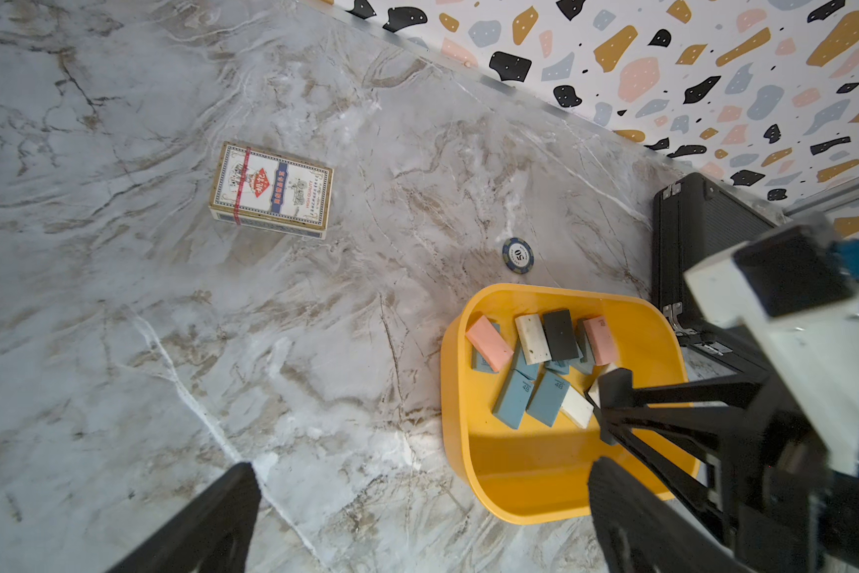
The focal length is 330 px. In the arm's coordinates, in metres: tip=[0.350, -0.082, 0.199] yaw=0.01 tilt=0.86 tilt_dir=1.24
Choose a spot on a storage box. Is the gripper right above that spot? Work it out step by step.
Storage box: at (282, 196)
Spot straight below the gripper: (338, 435)
Error right in the image ≈ -0.061 m
Error up in the image ≈ 0.176 m
Image right, in the arm's axes = (cos(yaw), sin(yaw)) = (cos(0.01), sin(0.01)) = (1.000, 0.010)
Image up, in the arm's axes = (-sin(yaw), cos(yaw)) = (-0.010, 1.000)
Move = error right * image right + error up * image up = -0.061 * (1.000, 0.010) + 0.176 * (-0.010, 1.000) = (-0.063, 0.175) m
Goal = tip + move = (0.350, -0.082) + (-0.063, 0.175) = (0.287, 0.093) m
Distance to move = sqrt((-0.063)^2 + 0.175^2) = 0.186 m
Lined up (within 0.02 m)? 0.186 >= 0.02, so no
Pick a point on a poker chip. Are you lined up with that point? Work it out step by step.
Poker chip: at (516, 252)
Spot straight below the gripper: (338, 435)
Error right in the image ≈ 0.180 m
Error up in the image ≈ 0.171 m
Image right, in the arm's axes = (cos(yaw), sin(yaw)) = (cos(0.01), sin(0.01)) = (1.000, 0.010)
Image up, in the arm's axes = (-sin(yaw), cos(yaw)) = (-0.010, 1.000)
Move = error right * image right + error up * image up = 0.180 * (1.000, 0.010) + 0.171 * (-0.010, 1.000) = (0.178, 0.173) m
Goal = tip + move = (0.350, -0.082) + (0.178, 0.173) = (0.528, 0.091) m
Distance to move = sqrt(0.178^2 + 0.173^2) = 0.248 m
Lined up (within 0.02 m)? 0.248 >= 0.02, so no
